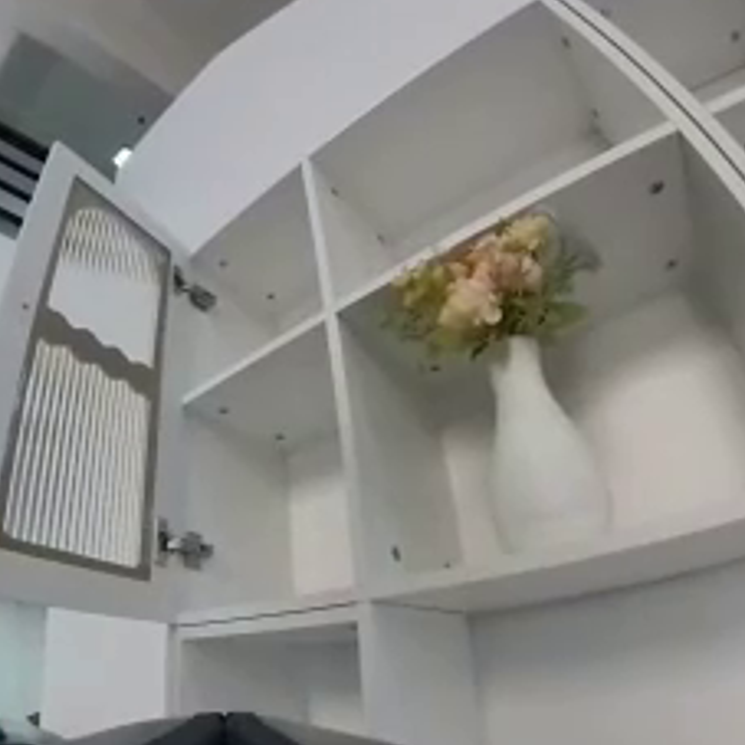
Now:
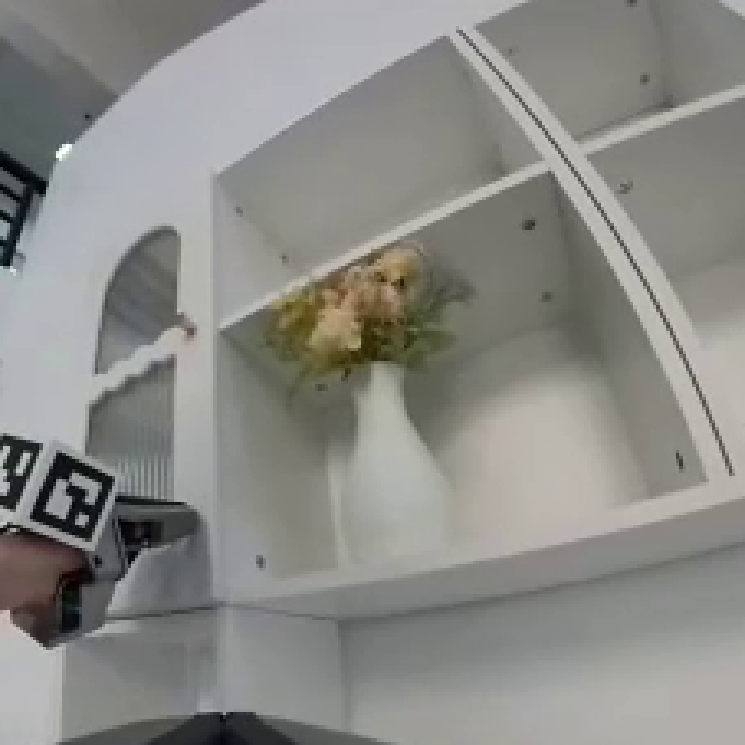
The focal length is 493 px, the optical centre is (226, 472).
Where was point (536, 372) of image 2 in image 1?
[664, 344]
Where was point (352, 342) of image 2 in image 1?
[491, 316]
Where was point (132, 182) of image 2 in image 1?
[205, 176]
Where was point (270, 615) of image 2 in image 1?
[404, 610]
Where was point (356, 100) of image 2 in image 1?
[450, 70]
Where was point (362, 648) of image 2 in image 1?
[492, 642]
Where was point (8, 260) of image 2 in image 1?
hidden
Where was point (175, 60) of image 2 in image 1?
[232, 53]
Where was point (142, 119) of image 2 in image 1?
[205, 115]
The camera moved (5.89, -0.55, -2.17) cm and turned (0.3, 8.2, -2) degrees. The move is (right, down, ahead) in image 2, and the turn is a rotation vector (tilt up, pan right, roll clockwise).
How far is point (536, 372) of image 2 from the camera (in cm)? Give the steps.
Same point in image 1: (664, 344)
Lens distortion: too large to triangulate
Estimated depth ≈ 54.3 cm
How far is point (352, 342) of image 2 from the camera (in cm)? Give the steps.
Same point in image 1: (491, 316)
Lens distortion: too large to triangulate
Estimated depth ≈ 44.4 cm
